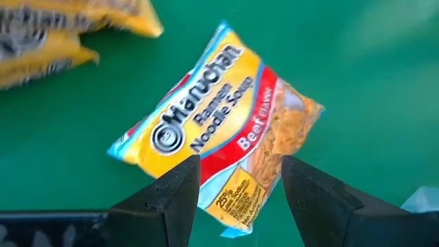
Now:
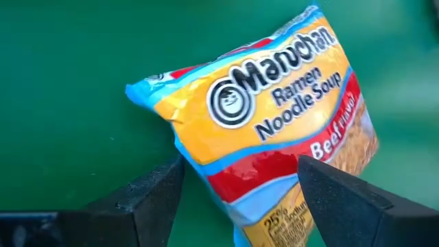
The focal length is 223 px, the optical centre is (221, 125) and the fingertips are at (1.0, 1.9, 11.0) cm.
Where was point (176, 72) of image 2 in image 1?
[130, 131]
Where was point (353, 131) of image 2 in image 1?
[276, 114]
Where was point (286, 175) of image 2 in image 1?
[223, 169]
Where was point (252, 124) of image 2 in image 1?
[187, 145]
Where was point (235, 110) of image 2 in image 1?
[172, 141]
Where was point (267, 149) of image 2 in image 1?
[204, 156]
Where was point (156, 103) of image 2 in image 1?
[123, 156]
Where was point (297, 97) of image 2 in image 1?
[214, 113]
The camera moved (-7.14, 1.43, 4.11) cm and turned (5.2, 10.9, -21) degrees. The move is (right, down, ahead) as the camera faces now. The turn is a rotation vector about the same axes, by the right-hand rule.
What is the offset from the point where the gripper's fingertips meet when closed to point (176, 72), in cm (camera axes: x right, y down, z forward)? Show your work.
Same point in image 1: (130, 131)
Lens distortion: small
Corrected for the turn = (130, 131) rotated by (-5.2, -10.9, 21) degrees = (77, 108)
Disparity in x = 77 - 176 = -99 px
Pixels from centre = 77 - 221 = -144 px
Depth = (focal length * move right - pixels from centre * move ahead) / disparity = (223 * (-7.14) - (-144) * 4.11) / (-99) = (-1592.22 - (-591.84)) / (-99) = -1000.38 / (-99) = 10.1 cm
Right of the camera = (x - centre x) * depth / focal length = (176 - 221) * 10.1 / 223 = -2.0 cm
Down from the camera = (y - centre y) * depth / focal length = (72 - 125) * 10.1 / 223 = -2.4 cm
Offset = (right, down, depth) - fingertips = (-2.0, -2.4, 10.1) - (1.0, 1.9, 11.0) = (-3.0, -4.3, -0.9) cm
Between the fingers? no
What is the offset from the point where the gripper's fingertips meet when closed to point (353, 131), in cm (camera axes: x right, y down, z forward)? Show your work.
Same point in image 1: (276, 114)
Lens distortion: small
Corrected for the turn = (276, 114) rotated by (-5.2, -10.9, 21) degrees = (230, 146)
Disparity in x = 230 - 353 = -123 px
Pixels from centre = 230 - 221 = 9 px
Depth = (focal length * move right - pixels from centre * move ahead) / disparity = (223 * (-7.14) - 9 * 4.11) / (-123) = (-1592.22 - 36.99) / (-123) = -1629.21 / (-123) = 13.2 cm
Right of the camera = (x - centre x) * depth / focal length = (353 - 221) * 13.2 / 223 = 7.8 cm
Down from the camera = (y - centre y) * depth / focal length = (131 - 125) * 13.2 / 223 = 0.4 cm
Offset = (right, down, depth) - fingertips = (7.8, 0.4, 13.2) - (1.0, 1.9, 11.0) = (6.8, -1.5, 2.2) cm
Between the fingers? no
